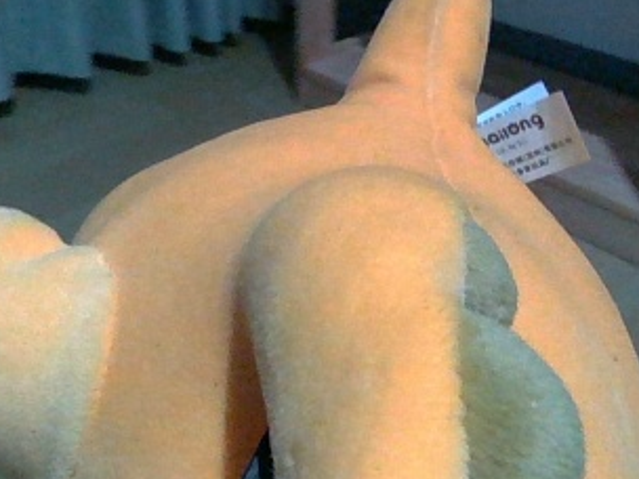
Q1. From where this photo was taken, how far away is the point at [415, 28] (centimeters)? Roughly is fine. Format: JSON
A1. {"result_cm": 22}

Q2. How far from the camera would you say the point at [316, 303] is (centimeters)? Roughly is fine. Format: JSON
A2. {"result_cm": 8}

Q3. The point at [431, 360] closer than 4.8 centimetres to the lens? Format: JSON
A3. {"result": false}

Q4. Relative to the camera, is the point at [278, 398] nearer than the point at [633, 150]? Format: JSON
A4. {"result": true}

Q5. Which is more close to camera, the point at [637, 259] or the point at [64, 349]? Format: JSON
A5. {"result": "point at [64, 349]"}

